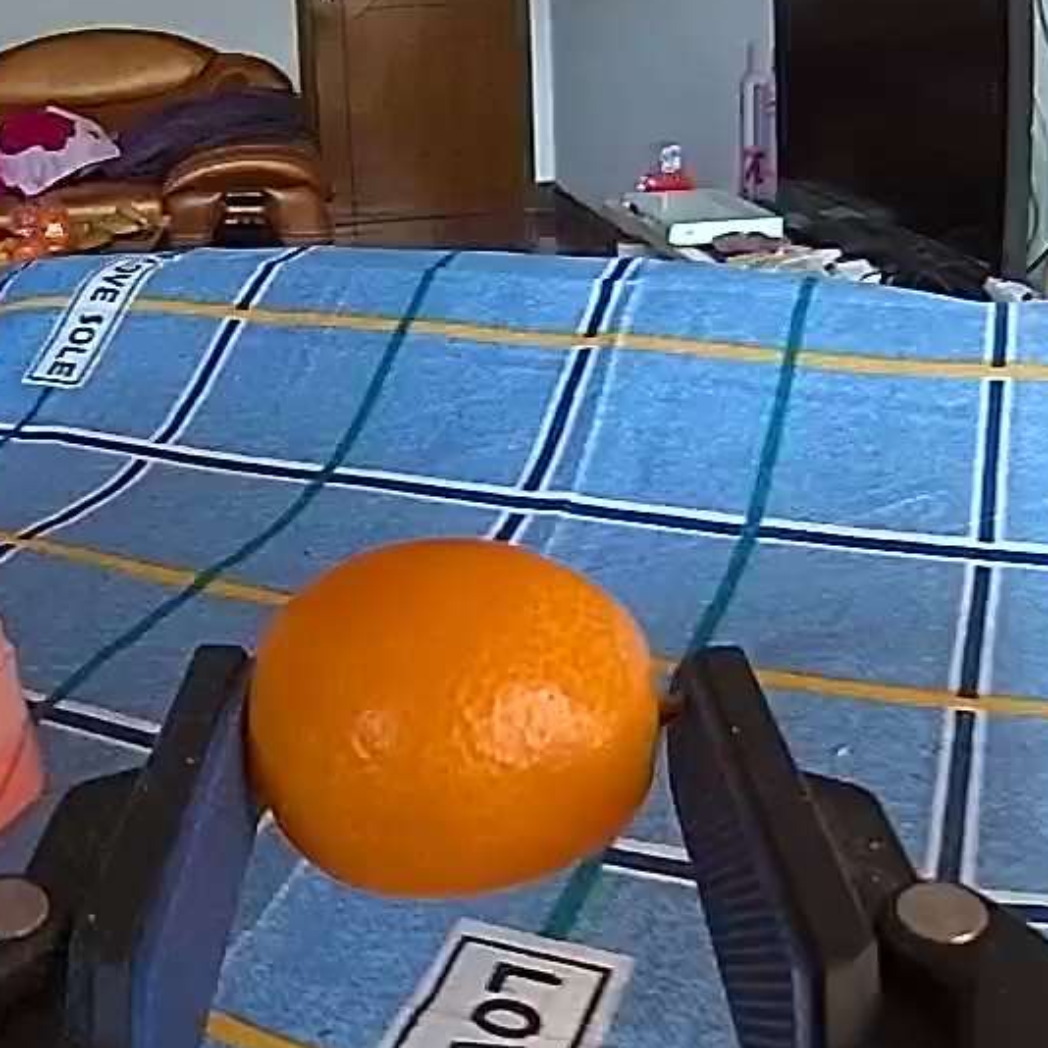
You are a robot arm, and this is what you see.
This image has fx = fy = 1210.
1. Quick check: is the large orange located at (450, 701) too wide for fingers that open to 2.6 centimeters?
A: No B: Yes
B
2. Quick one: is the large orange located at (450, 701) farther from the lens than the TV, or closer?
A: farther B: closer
B
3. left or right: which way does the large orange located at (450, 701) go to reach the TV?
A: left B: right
B
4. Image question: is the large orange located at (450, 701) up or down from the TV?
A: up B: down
B
